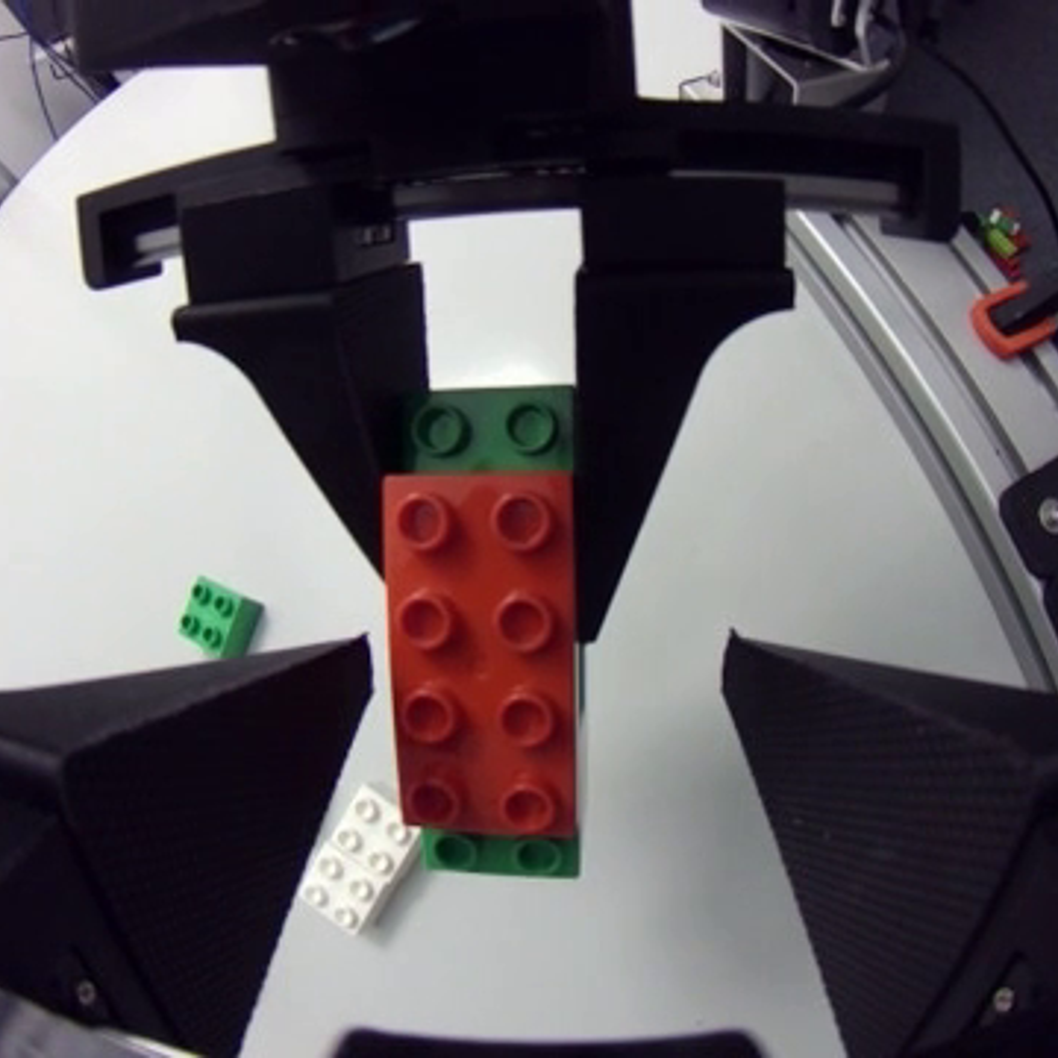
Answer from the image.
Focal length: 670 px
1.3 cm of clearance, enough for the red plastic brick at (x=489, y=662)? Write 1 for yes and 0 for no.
0
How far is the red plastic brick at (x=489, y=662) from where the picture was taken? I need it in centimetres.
10.3 cm
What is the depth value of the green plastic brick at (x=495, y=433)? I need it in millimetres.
114 mm
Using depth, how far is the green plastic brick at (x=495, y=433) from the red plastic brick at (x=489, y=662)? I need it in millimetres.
39 mm
